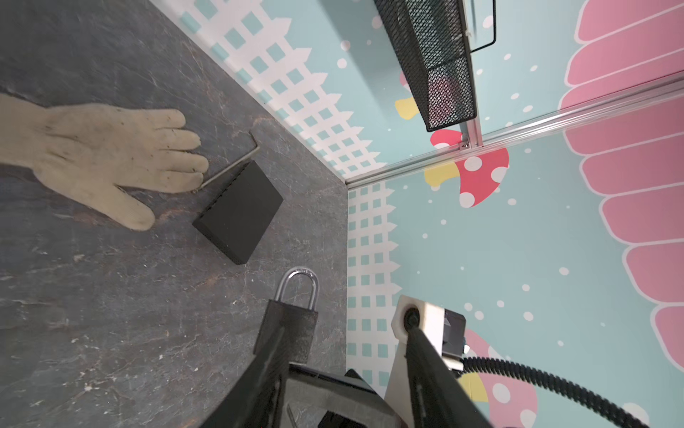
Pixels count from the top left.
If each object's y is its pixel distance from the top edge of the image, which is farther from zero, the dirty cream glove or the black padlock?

the black padlock

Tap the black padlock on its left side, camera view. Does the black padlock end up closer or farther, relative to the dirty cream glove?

farther

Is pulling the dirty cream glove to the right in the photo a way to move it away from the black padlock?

no

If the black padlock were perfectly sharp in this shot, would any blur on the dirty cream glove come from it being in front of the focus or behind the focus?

behind the focus

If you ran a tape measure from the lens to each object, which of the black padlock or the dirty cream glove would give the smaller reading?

the black padlock

